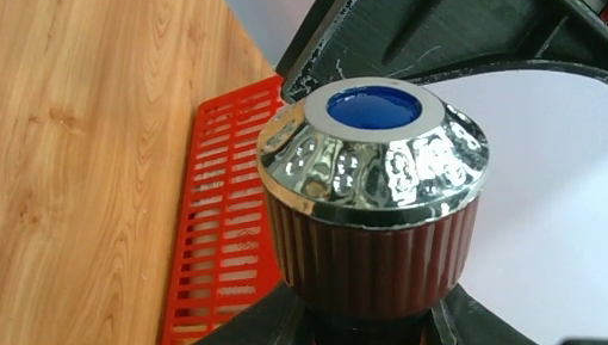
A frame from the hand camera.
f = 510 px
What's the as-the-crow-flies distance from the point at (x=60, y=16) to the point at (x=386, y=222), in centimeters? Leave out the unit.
46.8

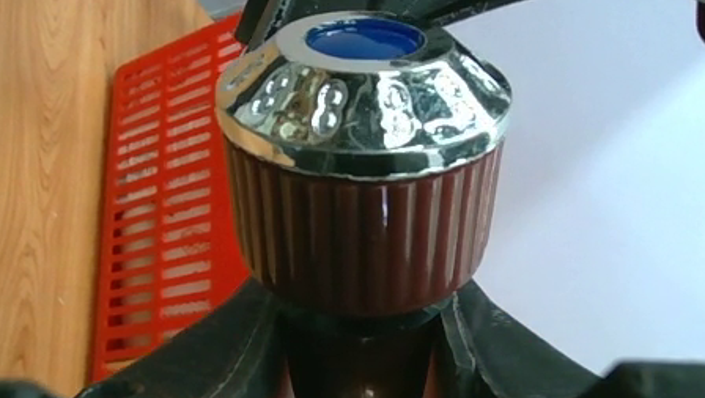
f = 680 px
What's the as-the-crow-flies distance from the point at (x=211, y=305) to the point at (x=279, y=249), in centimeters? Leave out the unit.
40.6

